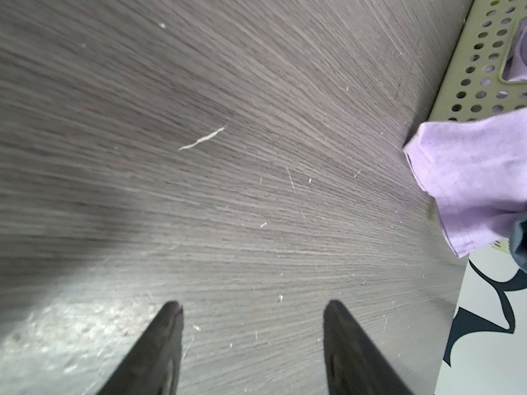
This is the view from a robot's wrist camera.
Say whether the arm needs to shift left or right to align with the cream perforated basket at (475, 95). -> Right, as far as I can tell.
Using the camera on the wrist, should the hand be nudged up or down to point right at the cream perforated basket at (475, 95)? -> Move the hand up.
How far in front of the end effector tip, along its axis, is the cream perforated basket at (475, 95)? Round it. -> Around 8 inches to go.
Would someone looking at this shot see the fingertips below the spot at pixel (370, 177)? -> Yes.
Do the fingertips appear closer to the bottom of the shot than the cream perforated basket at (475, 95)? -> Yes.
